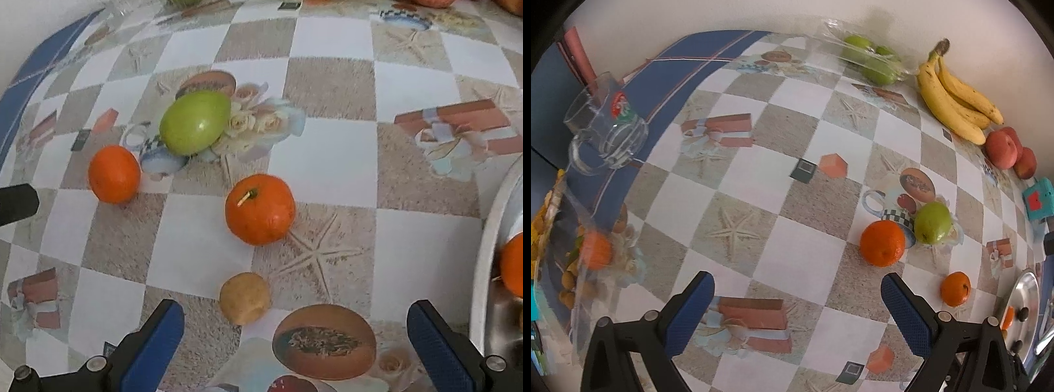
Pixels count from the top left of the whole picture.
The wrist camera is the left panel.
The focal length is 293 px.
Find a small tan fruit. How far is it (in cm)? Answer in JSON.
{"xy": [243, 297], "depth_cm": 13.4}
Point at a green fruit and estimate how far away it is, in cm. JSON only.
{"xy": [195, 122], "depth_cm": 16.4}
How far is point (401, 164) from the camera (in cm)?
16.9
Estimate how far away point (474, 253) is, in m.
0.145
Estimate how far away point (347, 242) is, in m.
0.158
